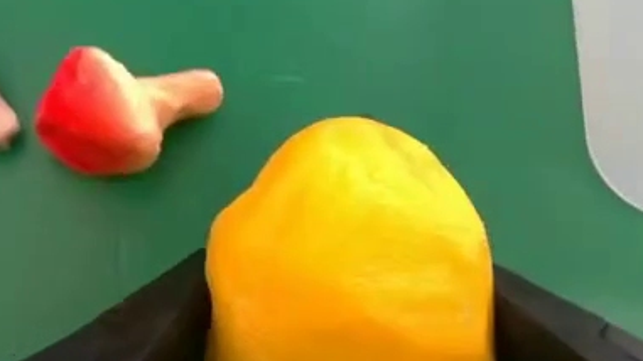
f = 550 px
Can you tell if the yellow oval fruit @ (351,294) is closer to the camera than point (620,221)? (yes/no)
=> Yes
Along the viewing direction, how far away is point (257,71)? Tell me briefly.
=> Roughly 13.6cm from the viewpoint.
Depth reading at point (176,32)? Tell me briefly.
=> It's about 13.4cm away.
Let me know the depth of point (73,12). Tell me briefly.
=> The camera is 12.9cm from point (73,12).
